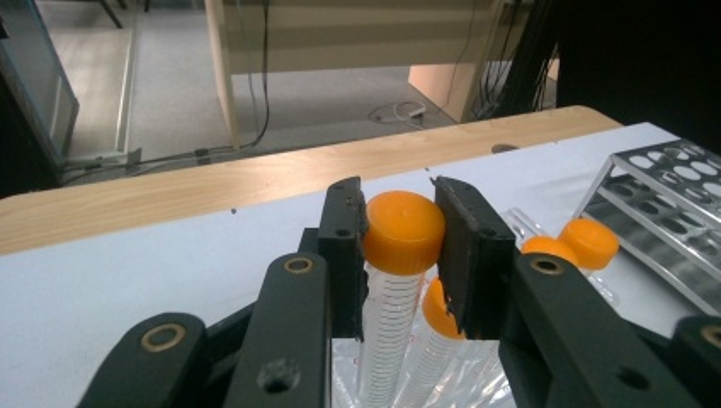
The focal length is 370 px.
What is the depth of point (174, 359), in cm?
5.2
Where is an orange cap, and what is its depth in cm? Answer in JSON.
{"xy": [407, 221], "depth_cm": 9.8}
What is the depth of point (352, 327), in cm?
8.1
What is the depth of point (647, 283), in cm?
29.9
